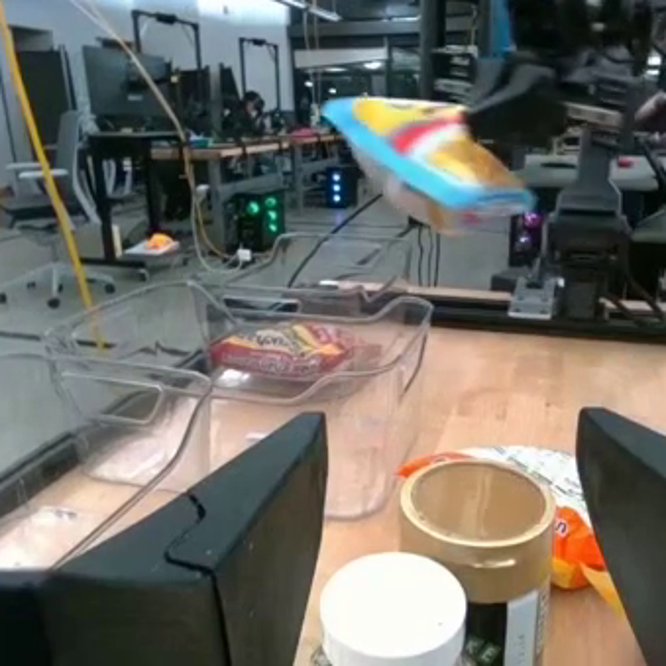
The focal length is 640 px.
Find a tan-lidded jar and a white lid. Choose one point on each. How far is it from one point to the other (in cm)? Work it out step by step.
Tan-lidded jar: pixel (476, 507), depth: about 25.1 cm
White lid: pixel (393, 596), depth: about 19.3 cm
Gap across the image: about 3.4 cm
Depth gap = 25.1 - 19.3 = 5.8 cm
Straight-line distance = sqrt(gap across the image^2 + depth gap^2) = sqrt(3.4^2 + 5.8^2) = 6.7 cm
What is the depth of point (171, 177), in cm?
438.7
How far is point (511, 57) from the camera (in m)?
0.493
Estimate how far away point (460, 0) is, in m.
1.129
